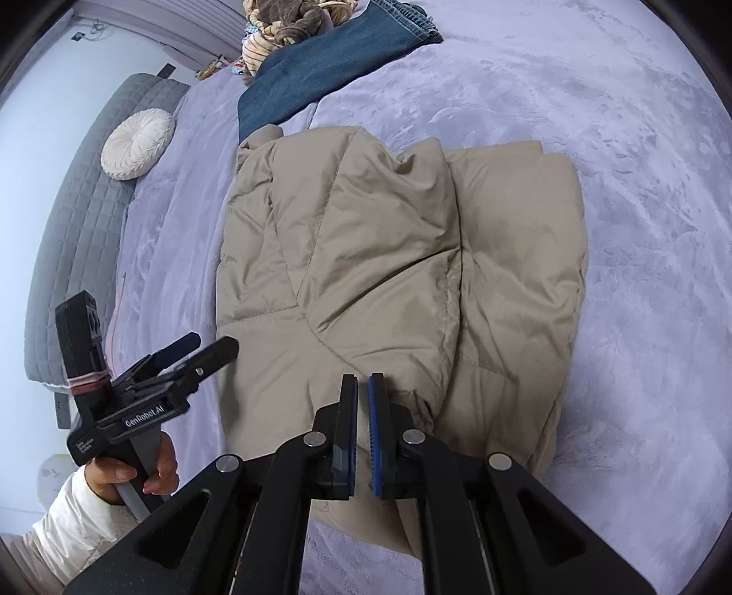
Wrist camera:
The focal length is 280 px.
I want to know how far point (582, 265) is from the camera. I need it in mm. 100 mm
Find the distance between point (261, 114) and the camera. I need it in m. 0.433 m
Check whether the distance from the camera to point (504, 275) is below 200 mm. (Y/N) Y
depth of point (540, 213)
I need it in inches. 4.4 in
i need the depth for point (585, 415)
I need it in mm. 146 mm
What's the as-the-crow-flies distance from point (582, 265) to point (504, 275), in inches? 1.7 in
